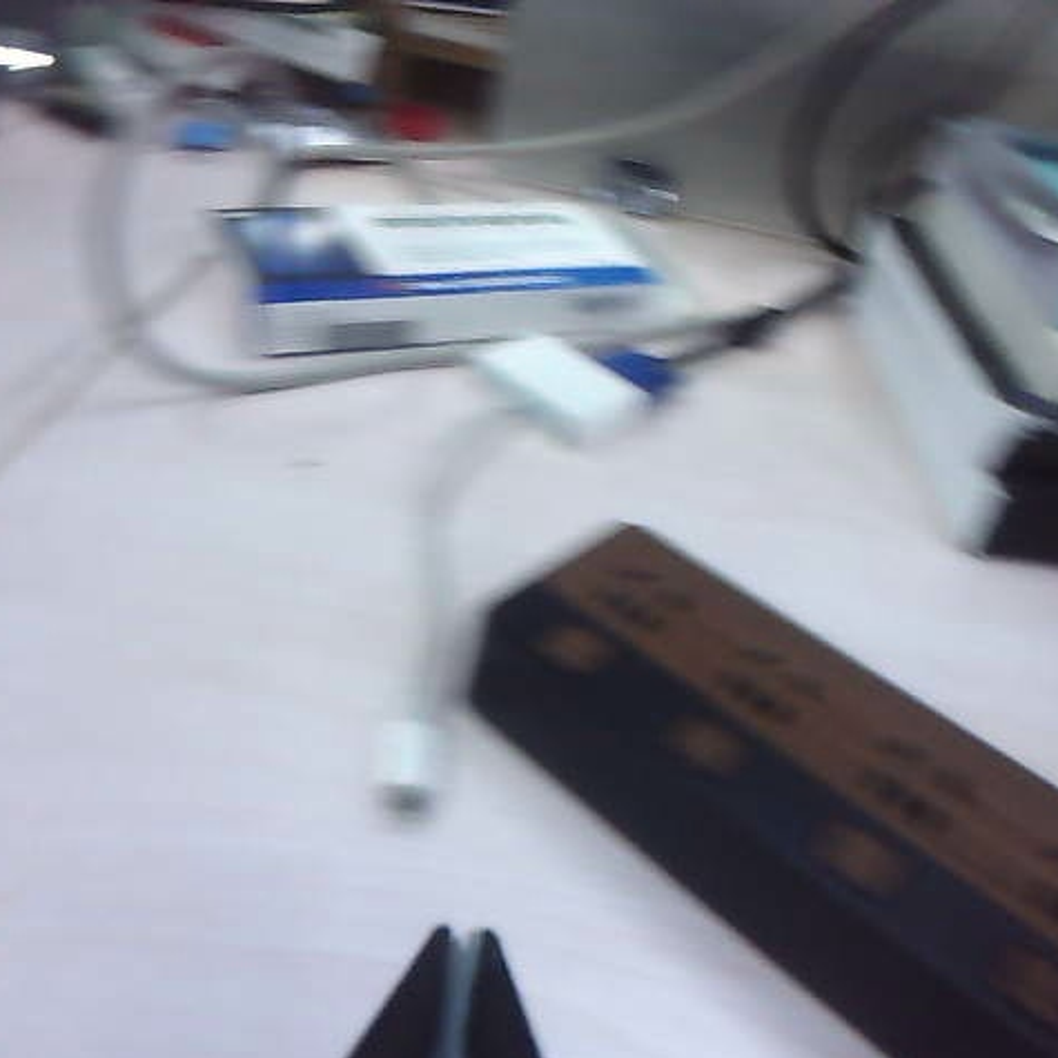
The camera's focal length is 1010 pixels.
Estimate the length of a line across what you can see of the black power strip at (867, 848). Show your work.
Physical size ~ 7.5 cm
Edge pixels: (788, 974), (946, 723)
Apparent size = sqrt((946 - 788)**2 + (974 - 723)**2) = 297 px
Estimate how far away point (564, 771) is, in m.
0.257
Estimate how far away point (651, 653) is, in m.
0.262
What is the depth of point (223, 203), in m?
0.515
